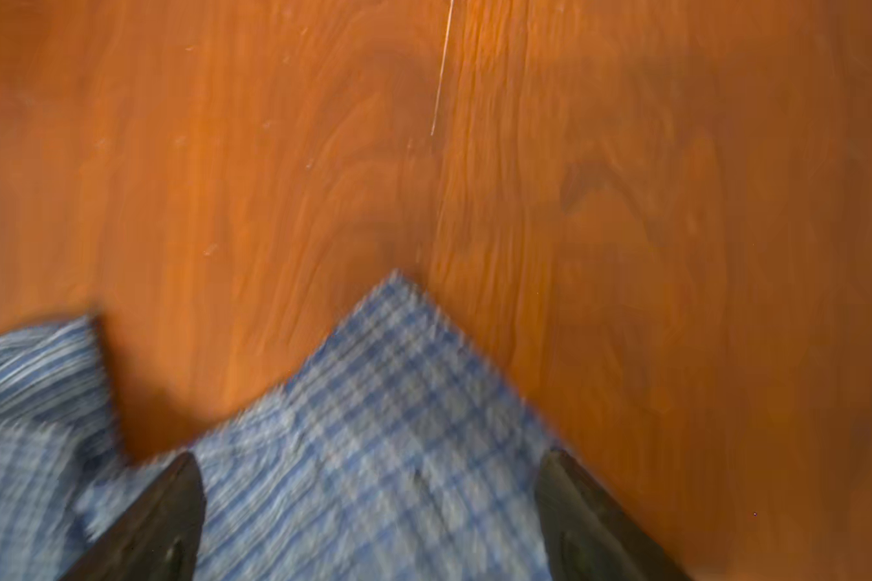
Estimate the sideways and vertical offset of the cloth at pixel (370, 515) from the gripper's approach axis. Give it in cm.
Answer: 0.1 centimeters left and 3.4 centimeters down
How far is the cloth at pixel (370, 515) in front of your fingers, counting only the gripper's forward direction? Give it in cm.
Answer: about 1.3 centimeters
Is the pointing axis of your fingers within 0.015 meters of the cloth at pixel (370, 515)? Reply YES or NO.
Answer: NO
